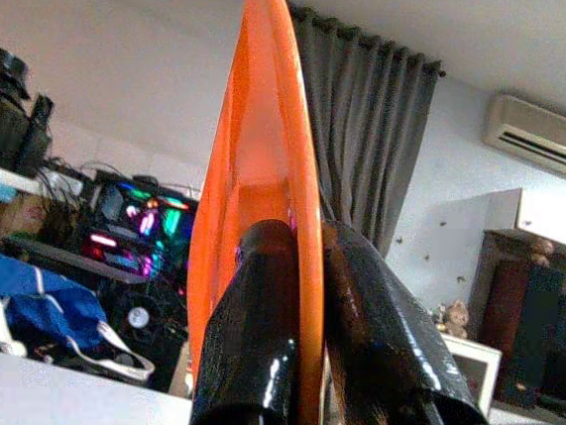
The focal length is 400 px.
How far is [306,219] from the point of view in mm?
69

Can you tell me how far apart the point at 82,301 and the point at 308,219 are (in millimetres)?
913

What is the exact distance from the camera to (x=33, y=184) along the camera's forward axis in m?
1.126

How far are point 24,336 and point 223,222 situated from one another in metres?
0.795

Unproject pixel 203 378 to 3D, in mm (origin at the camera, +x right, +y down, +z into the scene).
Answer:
(-12, 25, 60)

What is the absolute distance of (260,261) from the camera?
0.071 meters

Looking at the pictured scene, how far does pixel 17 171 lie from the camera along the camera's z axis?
3.470 ft

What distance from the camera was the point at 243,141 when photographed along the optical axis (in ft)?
0.486

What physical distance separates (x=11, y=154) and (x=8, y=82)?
0.180 m

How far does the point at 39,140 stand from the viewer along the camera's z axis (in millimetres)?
1127

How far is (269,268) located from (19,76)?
48.99 inches

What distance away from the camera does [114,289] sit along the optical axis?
0.970 m

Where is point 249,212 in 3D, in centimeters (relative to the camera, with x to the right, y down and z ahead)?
(-1.2, 0.0, 14.3)

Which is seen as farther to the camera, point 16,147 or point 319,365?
point 16,147

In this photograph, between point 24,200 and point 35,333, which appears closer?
point 35,333

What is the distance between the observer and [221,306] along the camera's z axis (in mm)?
67

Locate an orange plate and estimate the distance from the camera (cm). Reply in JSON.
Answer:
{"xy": [253, 153], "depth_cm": 14.1}

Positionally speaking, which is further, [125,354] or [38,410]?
[125,354]
